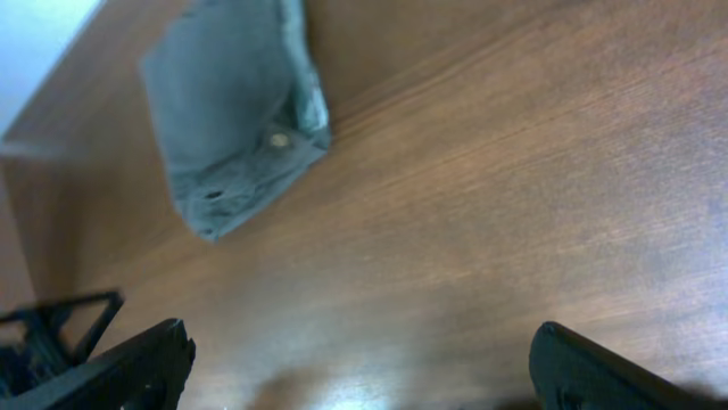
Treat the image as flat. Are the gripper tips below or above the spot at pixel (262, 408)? above
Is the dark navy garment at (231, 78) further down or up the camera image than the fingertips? up
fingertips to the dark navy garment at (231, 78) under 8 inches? no
